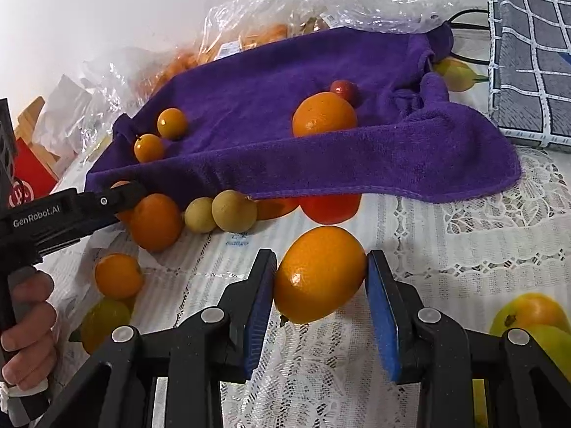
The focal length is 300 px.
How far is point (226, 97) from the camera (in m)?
0.339
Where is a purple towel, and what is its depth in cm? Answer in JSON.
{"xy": [414, 144], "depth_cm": 14.9}
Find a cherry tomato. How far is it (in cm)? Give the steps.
Location: (332, 209)
Edge pixels: (303, 210), (357, 208)
Span in the image = sqrt((357 - 303)**2 + (210 - 208)**2) = 54 px
Physical span ~ 3.3 cm
Depth = focal length * physical span / span in the image = 300 * 3.3 / 54 = 18.3 cm
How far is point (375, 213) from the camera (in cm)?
16.7
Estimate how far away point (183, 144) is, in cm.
28.7
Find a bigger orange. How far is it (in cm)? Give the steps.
Location: (321, 113)
Edge pixels: (292, 117), (352, 107)
Span in the image = sqrt((352 - 292)**2 + (117 - 107)**2) = 61 px
Physical span ~ 3.9 cm
Depth = focal length * physical span / span in the image = 300 * 3.9 / 61 = 19.2 cm
